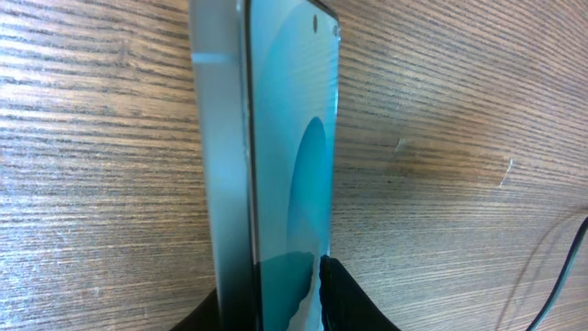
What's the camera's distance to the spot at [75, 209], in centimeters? About 8.4 centimeters from the camera.
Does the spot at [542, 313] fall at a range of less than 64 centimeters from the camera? yes
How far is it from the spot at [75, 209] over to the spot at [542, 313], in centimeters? I get 35.5 centimeters.
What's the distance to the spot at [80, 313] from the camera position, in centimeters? It's 9.4 centimeters away.
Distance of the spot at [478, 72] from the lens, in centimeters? 13.4 centimeters from the camera.
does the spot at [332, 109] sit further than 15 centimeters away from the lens no
